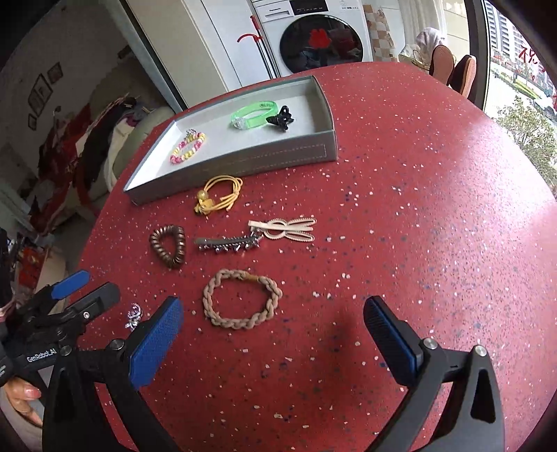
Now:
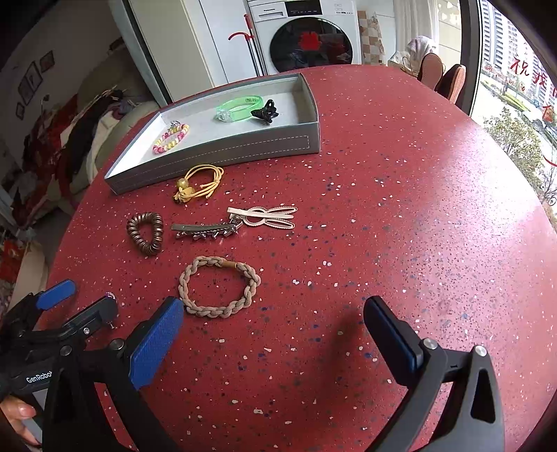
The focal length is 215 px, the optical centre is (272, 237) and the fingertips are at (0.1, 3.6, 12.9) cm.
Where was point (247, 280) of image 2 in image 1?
[269, 293]
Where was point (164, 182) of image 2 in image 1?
[184, 192]
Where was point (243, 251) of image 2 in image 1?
[264, 265]
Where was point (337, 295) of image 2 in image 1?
[355, 307]
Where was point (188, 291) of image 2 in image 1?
[212, 303]
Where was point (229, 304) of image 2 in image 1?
[253, 316]
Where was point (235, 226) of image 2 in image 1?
[256, 239]
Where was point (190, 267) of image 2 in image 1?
[214, 280]
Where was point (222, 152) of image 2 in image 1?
[240, 163]
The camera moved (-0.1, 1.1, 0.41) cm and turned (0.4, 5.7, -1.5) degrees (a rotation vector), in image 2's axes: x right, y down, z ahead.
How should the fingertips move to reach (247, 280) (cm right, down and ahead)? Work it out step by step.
Same point in image 1: (269, 293)
Lens distortion: small
With the camera's turn undone = (269, 293) rotated by (-0.4, -5.7, 1.5) degrees = (246, 295)
Parallax in y = 295 − 280 = 15 px
Pixels from centre = 295 − 237 = 58 px
Depth = (focal length × move down − pixels from centre × move ahead) ÷ parallax = (215 × 1.1 − 58 × 0.41) ÷ 15 = (236.5 − 23.78) ÷ 15 = 212.72 ÷ 15 = 14.2 cm
Right of the camera = (x − centre x) × depth ÷ focal length = (247 − 272) × 14.2 ÷ 215 = -1.7 cm
Down from the camera = (y − centre y) × depth ÷ focal length = (280 − 237) × 14.2 ÷ 215 = 2.8 cm
From the fingertips = (right, down, depth) − fingertips = (-1.7, 2.8, 14.2) − (0.1, 3.6, 12.9) = (-1.8, -0.8, 1.3) cm
Is that point where the fingertips would close? maybe
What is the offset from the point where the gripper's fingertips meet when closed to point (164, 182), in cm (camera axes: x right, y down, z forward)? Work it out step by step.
Same point in image 1: (184, 192)
Lens distortion: too large to triangulate
Depth ≈ 23.5 cm
Right of the camera ≈ -13.3 cm
Down from the camera ≈ -6.9 cm
From the fingertips = (right, down, depth) − fingertips = (-13.3, -6.9, 23.5) − (0.1, 3.6, 12.9) = (-13.4, -10.5, 10.6) cm
Is that point where the fingertips would close? no
